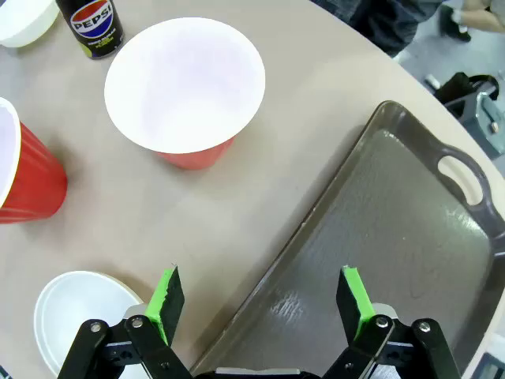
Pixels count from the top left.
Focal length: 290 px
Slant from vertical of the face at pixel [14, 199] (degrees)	13 deg
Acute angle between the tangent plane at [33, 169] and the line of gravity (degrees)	10 deg
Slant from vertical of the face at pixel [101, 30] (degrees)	3 deg
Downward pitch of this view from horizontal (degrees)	78 deg
